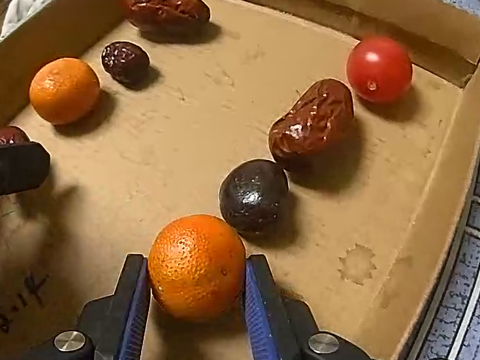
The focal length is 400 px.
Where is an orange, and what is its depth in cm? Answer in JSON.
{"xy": [198, 267], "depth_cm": 10.8}
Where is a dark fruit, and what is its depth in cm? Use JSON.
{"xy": [253, 195], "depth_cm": 12.8}
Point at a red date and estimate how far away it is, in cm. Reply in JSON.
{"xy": [312, 122], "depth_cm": 13.3}
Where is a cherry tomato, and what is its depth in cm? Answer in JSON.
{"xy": [379, 70], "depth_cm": 14.4}
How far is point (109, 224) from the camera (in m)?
0.150
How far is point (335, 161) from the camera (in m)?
0.149
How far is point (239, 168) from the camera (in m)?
0.135
